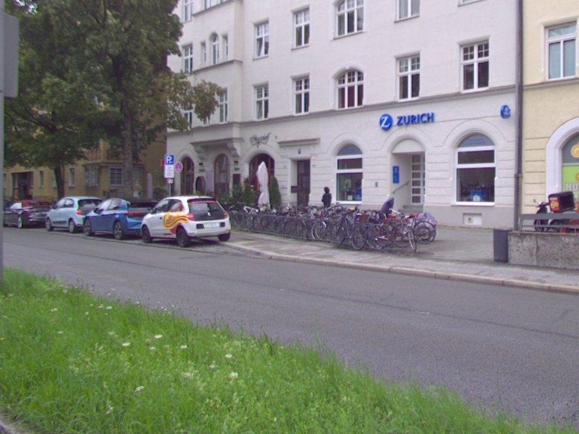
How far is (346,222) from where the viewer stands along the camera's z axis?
51.5 ft

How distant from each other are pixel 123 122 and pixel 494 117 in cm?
1726

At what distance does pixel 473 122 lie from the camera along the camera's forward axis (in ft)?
67.9

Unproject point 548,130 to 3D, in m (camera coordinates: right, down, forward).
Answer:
(9.22, -3.00, 18.42)

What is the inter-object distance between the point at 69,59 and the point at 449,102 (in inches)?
670

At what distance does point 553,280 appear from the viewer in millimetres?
9334

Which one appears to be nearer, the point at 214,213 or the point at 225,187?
the point at 214,213

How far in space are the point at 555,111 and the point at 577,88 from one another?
1.07 metres

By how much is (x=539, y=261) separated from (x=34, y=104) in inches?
1211

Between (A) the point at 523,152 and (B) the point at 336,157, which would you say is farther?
(B) the point at 336,157

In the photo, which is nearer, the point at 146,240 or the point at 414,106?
the point at 146,240

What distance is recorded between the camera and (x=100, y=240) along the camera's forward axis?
75.0 feet

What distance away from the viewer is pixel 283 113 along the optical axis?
29.5 m

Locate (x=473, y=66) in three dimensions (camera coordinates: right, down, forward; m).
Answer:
(7.31, -5.80, 20.79)

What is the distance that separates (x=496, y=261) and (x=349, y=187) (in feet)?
49.3

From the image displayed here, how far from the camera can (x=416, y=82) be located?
2695 cm

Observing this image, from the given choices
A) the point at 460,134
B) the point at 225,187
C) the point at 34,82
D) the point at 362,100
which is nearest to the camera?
the point at 460,134

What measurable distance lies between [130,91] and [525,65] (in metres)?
18.1

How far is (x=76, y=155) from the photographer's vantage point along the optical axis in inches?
1282

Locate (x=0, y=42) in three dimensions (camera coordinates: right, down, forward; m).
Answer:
(-3.40, -2.03, 7.00)

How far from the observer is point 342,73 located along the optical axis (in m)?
26.2

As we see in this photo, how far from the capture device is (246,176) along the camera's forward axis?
32.2 metres

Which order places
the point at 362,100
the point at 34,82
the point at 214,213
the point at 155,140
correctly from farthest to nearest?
1. the point at 155,140
2. the point at 34,82
3. the point at 362,100
4. the point at 214,213
